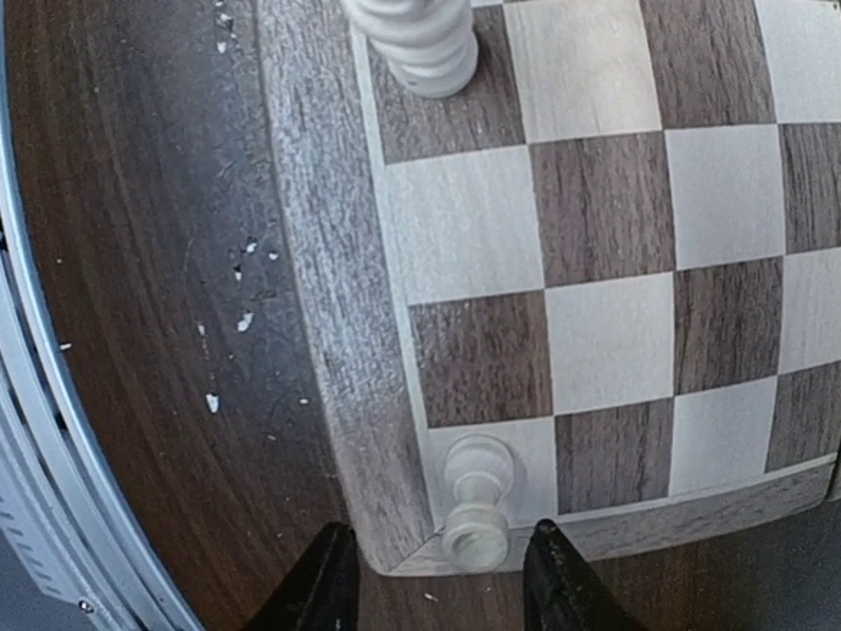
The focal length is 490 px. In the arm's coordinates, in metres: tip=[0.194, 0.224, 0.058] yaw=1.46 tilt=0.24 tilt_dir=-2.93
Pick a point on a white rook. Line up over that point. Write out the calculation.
White rook: pixel (478, 508)
Where the gripper would land: (446, 489)
Offset right in the picture: about 0.008 m
Offset up in the picture: about 0.011 m, after correcting for the viewing angle (in raw pixels, the point is below the landing spot)
Picture right, in the arm's axes = (cos(yaw), sin(yaw)) = (cos(1.46), sin(1.46)) = (0.111, 0.994)
Picture up, in the arm's axes = (-sin(yaw), cos(yaw)) = (-0.994, 0.111)
Move = offset right * picture right + offset up * picture up = 0.008 * (0.111, 0.994) + 0.011 * (-0.994, 0.111) = (-0.010, 0.009) m
New position = tip + move = (0.194, 0.224) + (-0.010, 0.009) = (0.184, 0.233) m
Length of the move = sqrt((-0.010)^2 + 0.009^2) = 0.013 m
Lined up before moving (within 0.02 m)? 0.013 < 0.02, so yes
